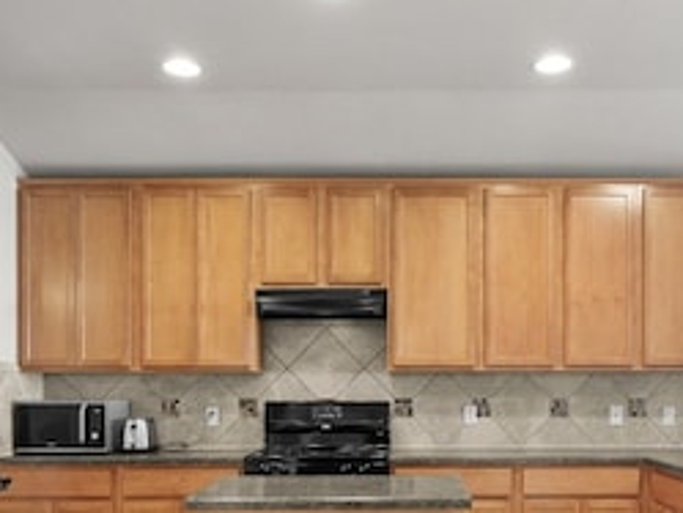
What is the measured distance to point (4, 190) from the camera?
5.19m

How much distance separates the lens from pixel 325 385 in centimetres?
528

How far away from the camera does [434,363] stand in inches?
192

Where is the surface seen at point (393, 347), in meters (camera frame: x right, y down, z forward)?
(0.33, 0.56, 4.89)

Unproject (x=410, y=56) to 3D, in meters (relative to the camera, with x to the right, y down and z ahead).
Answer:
(0.34, -0.91, 3.99)

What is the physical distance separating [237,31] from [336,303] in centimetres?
172

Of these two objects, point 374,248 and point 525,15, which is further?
point 374,248

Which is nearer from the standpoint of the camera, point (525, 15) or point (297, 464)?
point (525, 15)

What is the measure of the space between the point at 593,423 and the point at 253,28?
312 cm

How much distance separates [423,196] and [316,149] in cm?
69

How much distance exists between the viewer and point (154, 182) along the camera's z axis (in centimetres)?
523

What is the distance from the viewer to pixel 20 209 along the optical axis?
5.29 metres

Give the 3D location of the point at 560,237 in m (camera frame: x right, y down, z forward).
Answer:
(1.34, -0.11, 4.90)

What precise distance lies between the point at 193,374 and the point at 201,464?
0.81 m

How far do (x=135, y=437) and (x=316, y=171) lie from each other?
1.97 m

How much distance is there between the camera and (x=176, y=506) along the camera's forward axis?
4.61m

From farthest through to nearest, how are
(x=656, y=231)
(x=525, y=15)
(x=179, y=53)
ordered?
(x=656, y=231) > (x=179, y=53) > (x=525, y=15)

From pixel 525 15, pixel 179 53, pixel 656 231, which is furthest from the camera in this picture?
pixel 656 231

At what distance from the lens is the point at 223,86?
4.49 m

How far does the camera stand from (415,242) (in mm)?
4981

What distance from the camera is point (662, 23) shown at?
3495 millimetres

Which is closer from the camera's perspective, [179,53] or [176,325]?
[179,53]

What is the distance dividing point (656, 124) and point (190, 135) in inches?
106
